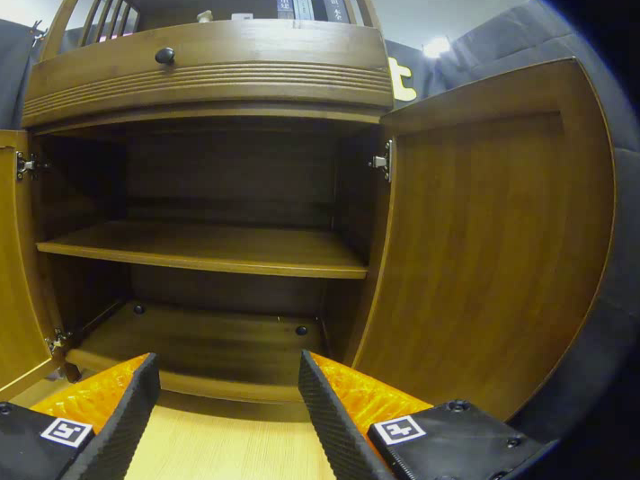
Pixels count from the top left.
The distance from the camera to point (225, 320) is 71 cm.
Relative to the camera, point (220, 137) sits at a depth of 64 cm.
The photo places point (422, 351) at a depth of 24 cm.
